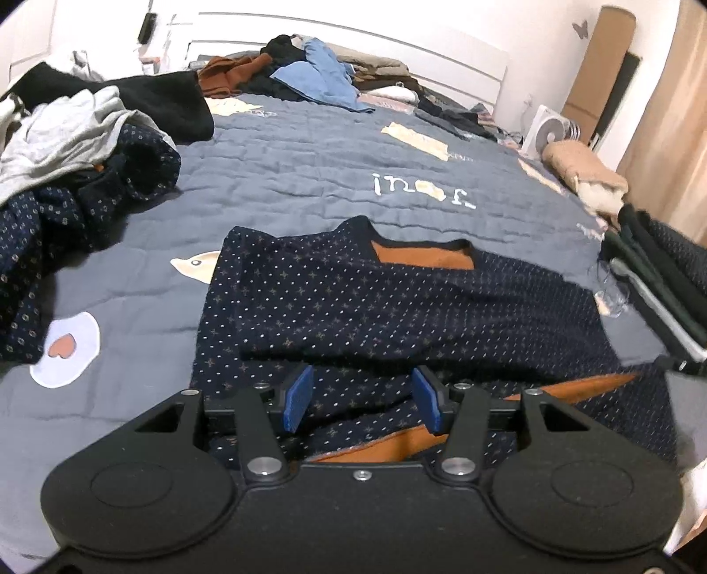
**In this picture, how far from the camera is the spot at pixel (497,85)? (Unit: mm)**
1565 millimeters

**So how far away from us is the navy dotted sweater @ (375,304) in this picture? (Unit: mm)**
246 millimeters

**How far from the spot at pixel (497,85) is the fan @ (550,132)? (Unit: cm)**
41.6 centimeters

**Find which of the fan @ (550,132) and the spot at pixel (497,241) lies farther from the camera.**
The fan @ (550,132)

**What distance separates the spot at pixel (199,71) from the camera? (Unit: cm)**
75.2 centimeters

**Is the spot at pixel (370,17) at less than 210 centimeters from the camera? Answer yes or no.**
Yes

